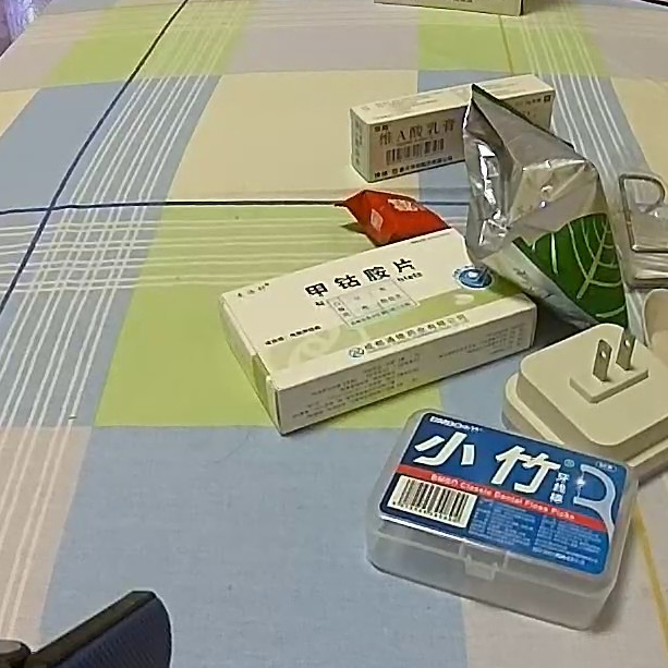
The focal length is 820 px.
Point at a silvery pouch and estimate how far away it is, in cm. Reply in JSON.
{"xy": [539, 222], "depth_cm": 35.3}
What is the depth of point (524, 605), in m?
0.264
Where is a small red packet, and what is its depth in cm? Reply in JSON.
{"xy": [388, 218], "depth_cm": 39.5}
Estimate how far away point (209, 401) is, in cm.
33.2
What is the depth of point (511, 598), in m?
0.264
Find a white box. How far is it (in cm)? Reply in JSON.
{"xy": [340, 336], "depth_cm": 32.5}
